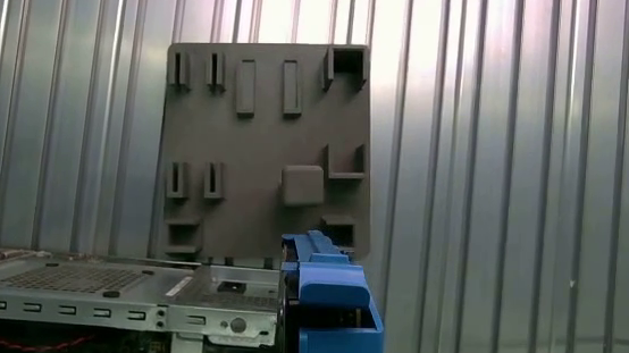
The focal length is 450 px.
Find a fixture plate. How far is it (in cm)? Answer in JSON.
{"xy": [267, 148], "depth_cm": 45.4}
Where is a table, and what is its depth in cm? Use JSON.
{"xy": [517, 183], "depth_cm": 46.8}
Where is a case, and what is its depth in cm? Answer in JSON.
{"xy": [75, 290], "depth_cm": 30.1}
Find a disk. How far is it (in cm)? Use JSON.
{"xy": [332, 352], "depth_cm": 10.8}
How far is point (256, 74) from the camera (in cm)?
45.5
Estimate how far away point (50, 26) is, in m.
0.464
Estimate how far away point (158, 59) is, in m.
0.464
